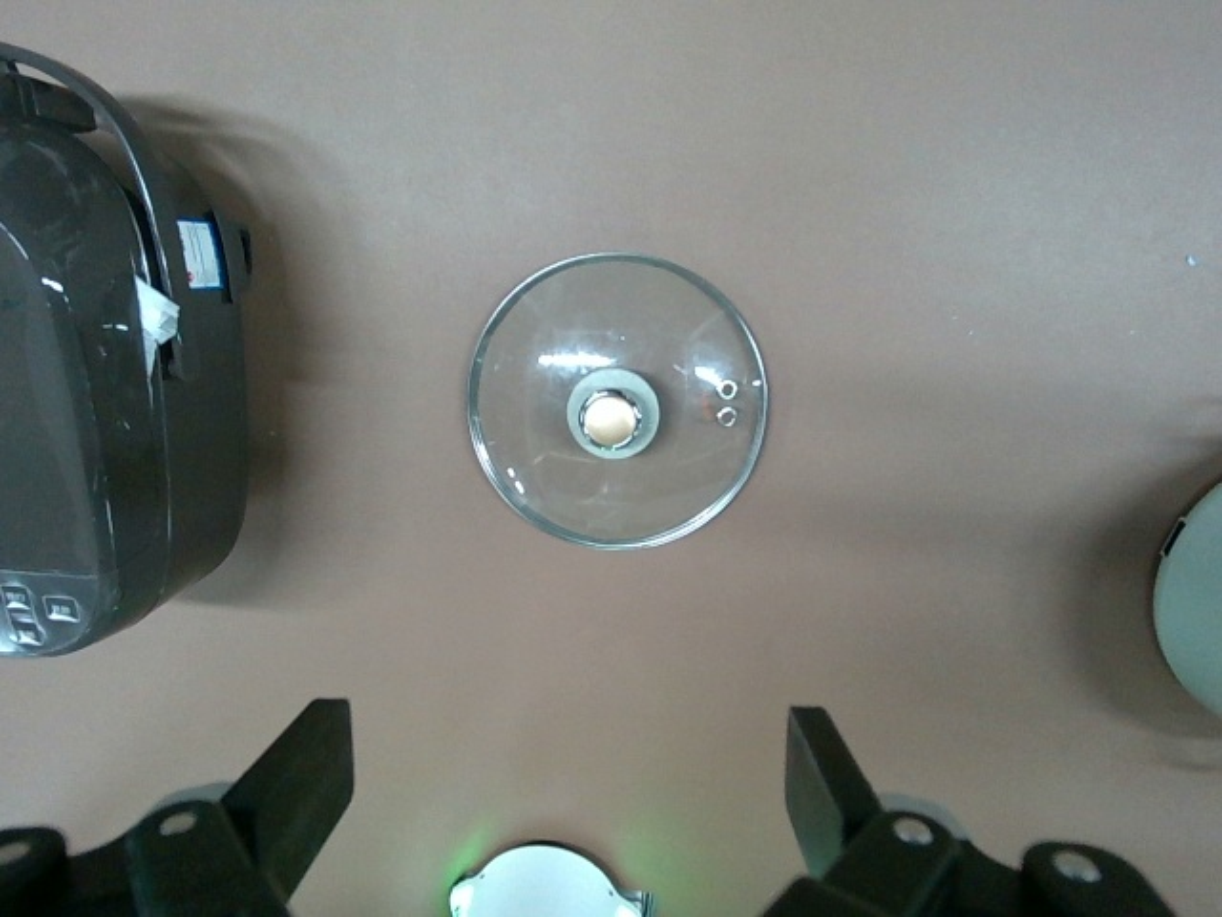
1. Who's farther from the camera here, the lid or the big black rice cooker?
lid
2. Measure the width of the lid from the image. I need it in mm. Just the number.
239
